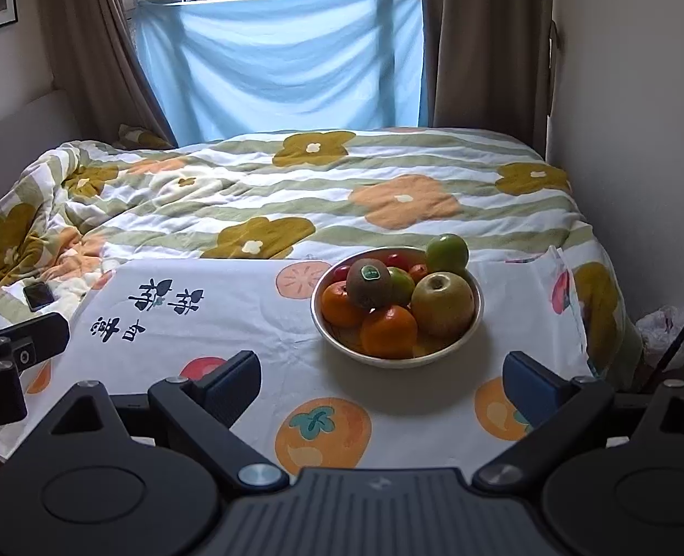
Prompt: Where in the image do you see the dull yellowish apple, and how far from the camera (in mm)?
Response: column 442, row 303, 423 millimeters

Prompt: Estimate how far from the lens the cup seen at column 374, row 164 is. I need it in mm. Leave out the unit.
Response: not in frame

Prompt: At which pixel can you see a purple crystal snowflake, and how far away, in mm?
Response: not in this picture

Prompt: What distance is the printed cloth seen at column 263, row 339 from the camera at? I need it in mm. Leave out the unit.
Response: 482

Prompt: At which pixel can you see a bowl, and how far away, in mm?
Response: column 475, row 301, 457 millimeters

